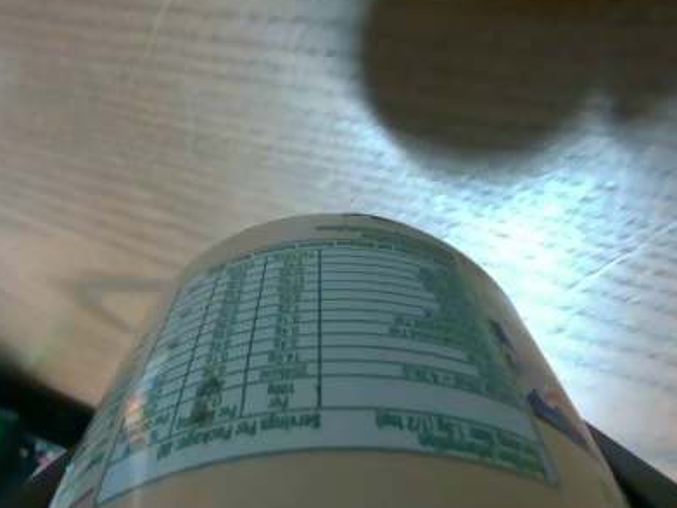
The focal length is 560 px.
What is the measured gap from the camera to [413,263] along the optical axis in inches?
3.05

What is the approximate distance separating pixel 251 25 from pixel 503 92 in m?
0.052

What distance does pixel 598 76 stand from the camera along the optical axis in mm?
96

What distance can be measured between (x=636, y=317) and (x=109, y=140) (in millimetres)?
146

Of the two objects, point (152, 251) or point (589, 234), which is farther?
point (152, 251)

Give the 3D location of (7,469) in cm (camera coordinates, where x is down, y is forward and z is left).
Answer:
(15.4, 38.9, 23.7)

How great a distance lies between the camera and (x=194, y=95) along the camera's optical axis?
0.134m

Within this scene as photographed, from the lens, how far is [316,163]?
13.5 centimetres

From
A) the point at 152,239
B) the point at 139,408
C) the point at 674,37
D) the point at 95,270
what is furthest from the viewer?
the point at 95,270

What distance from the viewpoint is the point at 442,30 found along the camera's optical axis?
3.95 inches

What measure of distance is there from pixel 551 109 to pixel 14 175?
0.179 meters

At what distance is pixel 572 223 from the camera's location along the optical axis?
12.0 centimetres

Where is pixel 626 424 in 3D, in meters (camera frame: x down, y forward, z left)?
(0.049, 0.162, -0.082)

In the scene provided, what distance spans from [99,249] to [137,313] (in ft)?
0.130

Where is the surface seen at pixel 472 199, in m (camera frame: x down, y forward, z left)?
(-0.012, 0.125, -0.029)

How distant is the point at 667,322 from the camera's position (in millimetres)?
129

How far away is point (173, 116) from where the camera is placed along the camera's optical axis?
142 millimetres

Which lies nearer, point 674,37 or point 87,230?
point 674,37

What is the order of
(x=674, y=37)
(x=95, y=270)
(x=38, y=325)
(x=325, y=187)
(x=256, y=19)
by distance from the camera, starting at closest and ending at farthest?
(x=674, y=37) → (x=256, y=19) → (x=325, y=187) → (x=95, y=270) → (x=38, y=325)

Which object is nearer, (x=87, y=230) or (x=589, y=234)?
(x=589, y=234)

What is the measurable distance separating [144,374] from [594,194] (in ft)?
0.299

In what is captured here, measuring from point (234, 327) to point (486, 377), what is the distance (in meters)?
0.030

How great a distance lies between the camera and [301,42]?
0.113 meters
